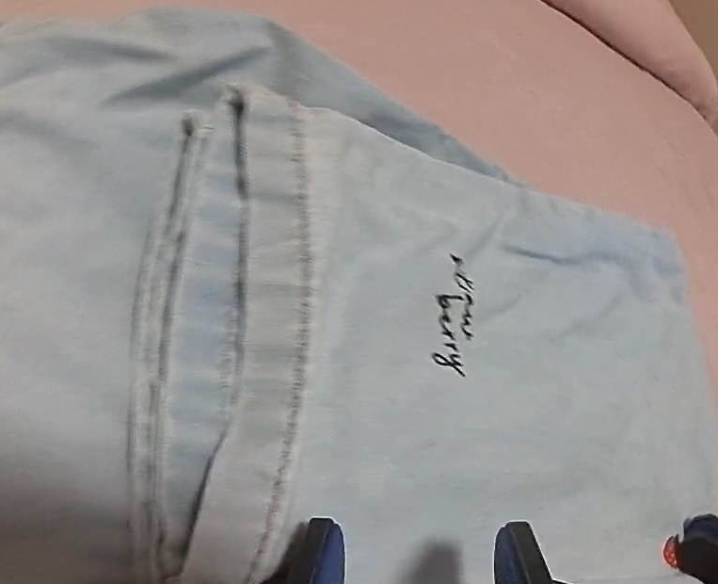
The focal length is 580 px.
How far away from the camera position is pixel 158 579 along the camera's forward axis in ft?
0.313

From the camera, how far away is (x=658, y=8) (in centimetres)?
57.8

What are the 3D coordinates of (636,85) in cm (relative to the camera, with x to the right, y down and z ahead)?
(28.3, -22.8, 53.3)

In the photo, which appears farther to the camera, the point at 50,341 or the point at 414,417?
the point at 414,417

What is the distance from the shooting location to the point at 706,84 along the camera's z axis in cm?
67.1

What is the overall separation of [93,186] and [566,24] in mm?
524

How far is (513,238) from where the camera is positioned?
0.674ft

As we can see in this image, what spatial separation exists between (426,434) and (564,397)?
6.6cm

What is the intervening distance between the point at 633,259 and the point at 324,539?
0.697 feet

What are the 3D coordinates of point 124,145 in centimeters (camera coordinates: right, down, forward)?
(-6.1, -3.9, 13.9)

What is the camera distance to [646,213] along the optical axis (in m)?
0.319

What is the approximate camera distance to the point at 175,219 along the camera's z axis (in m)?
0.136

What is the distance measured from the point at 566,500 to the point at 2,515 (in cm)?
15.4

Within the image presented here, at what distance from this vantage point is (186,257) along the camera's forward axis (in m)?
0.131

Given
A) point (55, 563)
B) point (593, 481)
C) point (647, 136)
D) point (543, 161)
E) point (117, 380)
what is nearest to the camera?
point (55, 563)

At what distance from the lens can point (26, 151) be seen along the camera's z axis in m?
0.122

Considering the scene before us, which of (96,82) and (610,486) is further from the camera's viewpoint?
(610,486)

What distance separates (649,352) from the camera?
0.230 m

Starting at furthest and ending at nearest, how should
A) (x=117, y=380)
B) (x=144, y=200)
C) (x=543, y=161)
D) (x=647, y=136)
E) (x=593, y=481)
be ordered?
(x=647, y=136) > (x=543, y=161) > (x=593, y=481) > (x=144, y=200) > (x=117, y=380)

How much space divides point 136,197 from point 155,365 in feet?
0.147

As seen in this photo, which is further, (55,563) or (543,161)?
(543,161)

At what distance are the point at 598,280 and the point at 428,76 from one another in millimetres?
119

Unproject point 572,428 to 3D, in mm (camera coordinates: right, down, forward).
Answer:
(71, 45, 180)
